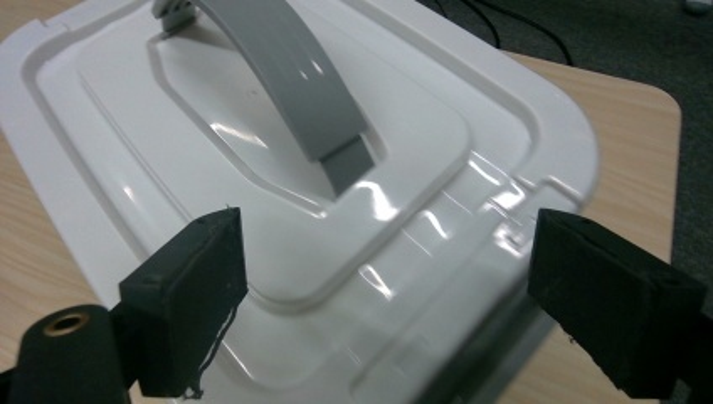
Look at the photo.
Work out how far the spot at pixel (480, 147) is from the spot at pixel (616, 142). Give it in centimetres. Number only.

21.1

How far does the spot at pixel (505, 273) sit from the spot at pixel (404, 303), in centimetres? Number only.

3.3

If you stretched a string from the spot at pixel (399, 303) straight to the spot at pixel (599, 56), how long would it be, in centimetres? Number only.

138.1

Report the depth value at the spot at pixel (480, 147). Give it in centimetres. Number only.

14.1

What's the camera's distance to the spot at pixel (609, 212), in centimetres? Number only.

25.7

